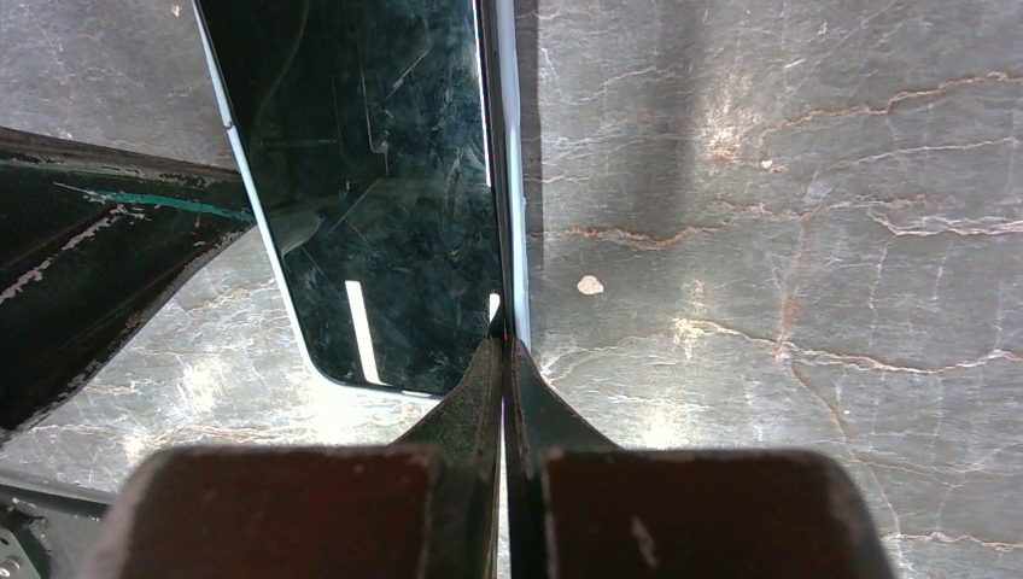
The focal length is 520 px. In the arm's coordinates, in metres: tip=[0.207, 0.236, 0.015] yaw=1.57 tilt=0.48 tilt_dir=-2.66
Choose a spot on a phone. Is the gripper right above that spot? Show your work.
Phone: pixel (350, 83)
Where the gripper would land: (513, 327)
Gap right in the image ≈ -0.035 m
Gap up in the image ≈ 0.072 m
Image right, in the arm's axes = (cos(yaw), sin(yaw)) = (cos(1.57), sin(1.57)) = (0.001, 1.000)
Image up, in the arm's axes = (-sin(yaw), cos(yaw)) = (-1.000, 0.001)
Move = gap right · image right + gap up · image up = -0.035 · (0.001, 1.000) + 0.072 · (-1.000, 0.001) = (-0.072, -0.035) m
New position = tip + move = (0.207, 0.236) + (-0.072, -0.035) = (0.135, 0.201) m
Length of the move = √((-0.072)² + (-0.035)²) = 0.080 m
Lined up (within 0.02 m)? 0.080 ≥ 0.02, so no
